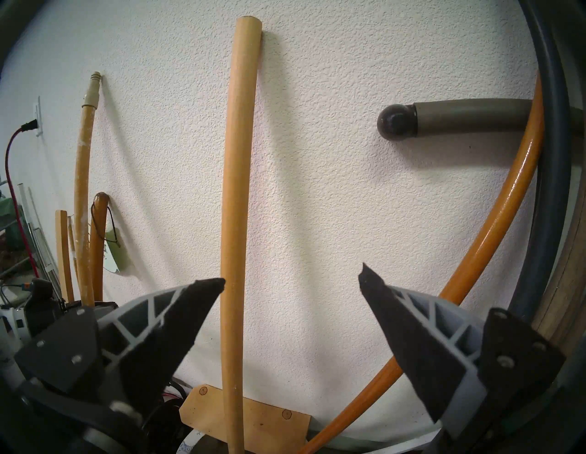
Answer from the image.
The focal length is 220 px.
<question>In this photo, does the plain stick at [237, 190] lie less than 11 cm from the point the shot was taken from? True or false?</question>
<answer>false</answer>
<question>What's the depth to the point at [126, 156]? Answer in centimetres. A rough figure will do.</question>
<answer>38 cm</answer>
<question>Camera distance of the point at [347, 212]? Answer in centimetres. A rough figure will do.</question>
<answer>30 cm</answer>
<question>Depth of the point at [411, 76] from the viewer? Answer in centimetres. A rough figure will do.</question>
<answer>22 cm</answer>
<question>farther from camera: the point at [287, 123] or the point at [72, 184]?</question>
<answer>the point at [72, 184]</answer>
<question>The point at [221, 352]: more than 70 cm from the lens or not? True or false?</question>
<answer>false</answer>
<question>Does the point at [337, 332] sit beyond the 79 cm mark from the camera? True or false?</question>
<answer>false</answer>
